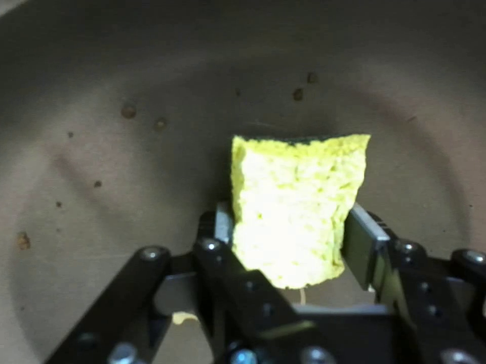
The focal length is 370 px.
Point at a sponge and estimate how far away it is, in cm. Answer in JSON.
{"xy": [298, 202], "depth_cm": 14.0}
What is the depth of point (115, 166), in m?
0.156
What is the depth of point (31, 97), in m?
0.131
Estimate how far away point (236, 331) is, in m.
0.094
